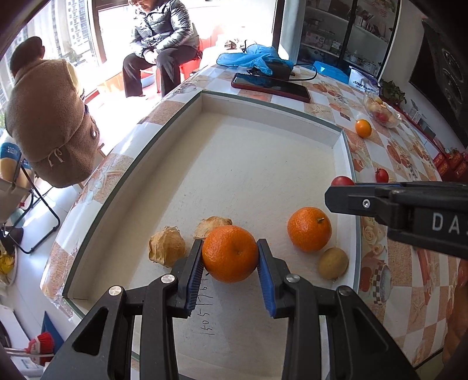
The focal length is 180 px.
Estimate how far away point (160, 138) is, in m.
0.172
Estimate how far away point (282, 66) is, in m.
0.314
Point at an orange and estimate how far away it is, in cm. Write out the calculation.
Location: (230, 251)
Opposite edges: (226, 225), (234, 282)
Apparent span = √((234 - 226)² + (282 - 225)²) = 58 px
Real span ≈ 3.4 cm
Distance from the camera = focal length × real span / apparent span = 180 × 3.4 / 58 = 10.6 cm
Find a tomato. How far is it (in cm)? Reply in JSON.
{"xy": [380, 173], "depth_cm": 18.4}
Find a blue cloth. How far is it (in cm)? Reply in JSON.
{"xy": [257, 54], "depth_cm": 31.3}
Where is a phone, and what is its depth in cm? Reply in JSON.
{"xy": [267, 85], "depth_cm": 29.9}
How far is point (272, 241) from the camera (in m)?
0.147
